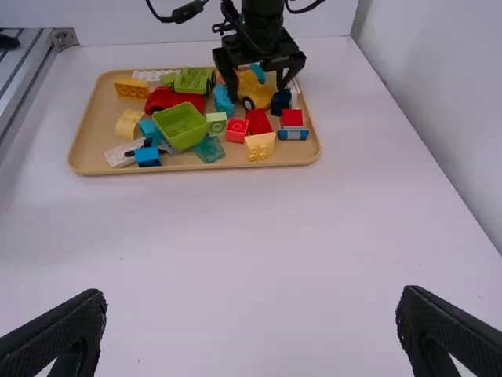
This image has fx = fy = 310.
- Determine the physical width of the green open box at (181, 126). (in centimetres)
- around 6.8 centimetres
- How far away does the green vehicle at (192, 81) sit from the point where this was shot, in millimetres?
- around 536 millimetres
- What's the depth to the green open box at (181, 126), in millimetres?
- around 475 millimetres
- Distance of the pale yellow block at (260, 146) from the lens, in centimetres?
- around 45.2 centimetres
